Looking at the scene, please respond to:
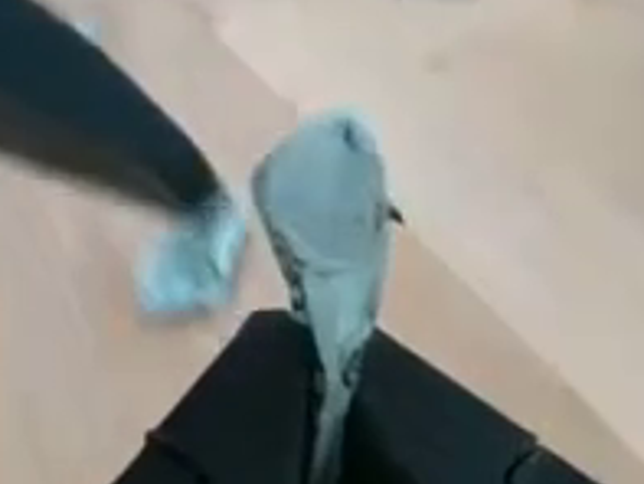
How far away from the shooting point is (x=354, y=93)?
0.37 m

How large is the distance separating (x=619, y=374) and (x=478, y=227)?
0.209 feet

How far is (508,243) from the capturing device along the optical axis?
0.959 ft

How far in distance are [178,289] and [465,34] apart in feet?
0.47

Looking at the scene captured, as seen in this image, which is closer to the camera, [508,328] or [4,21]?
[4,21]

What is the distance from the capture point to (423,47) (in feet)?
1.24

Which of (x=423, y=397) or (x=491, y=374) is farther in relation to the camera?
(x=491, y=374)

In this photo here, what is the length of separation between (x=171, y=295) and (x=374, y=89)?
0.11 m

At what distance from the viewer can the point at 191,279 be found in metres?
0.31

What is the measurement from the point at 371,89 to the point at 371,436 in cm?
29.2

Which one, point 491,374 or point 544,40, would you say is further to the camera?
point 544,40

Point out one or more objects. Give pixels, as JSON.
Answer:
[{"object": "Stevia packet", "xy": [328, 217]}]

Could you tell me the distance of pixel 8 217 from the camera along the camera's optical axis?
366 millimetres

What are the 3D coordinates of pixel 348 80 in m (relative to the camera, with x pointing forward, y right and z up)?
(0.375, 0.008, 0.057)

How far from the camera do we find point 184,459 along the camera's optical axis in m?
0.07

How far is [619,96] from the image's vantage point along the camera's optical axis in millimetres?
329

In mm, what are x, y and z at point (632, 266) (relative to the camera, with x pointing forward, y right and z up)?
(276, 76, -6)

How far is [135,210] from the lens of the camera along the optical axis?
348 mm
